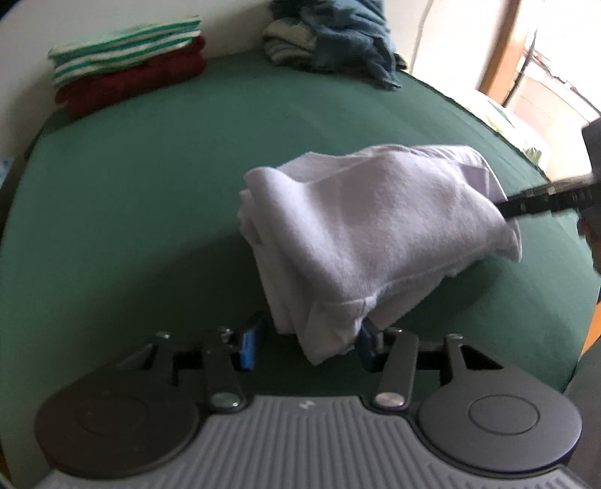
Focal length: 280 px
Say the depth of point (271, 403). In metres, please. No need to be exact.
0.06
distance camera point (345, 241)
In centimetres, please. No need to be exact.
13
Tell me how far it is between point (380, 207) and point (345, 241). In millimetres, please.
28
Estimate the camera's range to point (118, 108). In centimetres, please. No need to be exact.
33
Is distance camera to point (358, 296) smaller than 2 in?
no
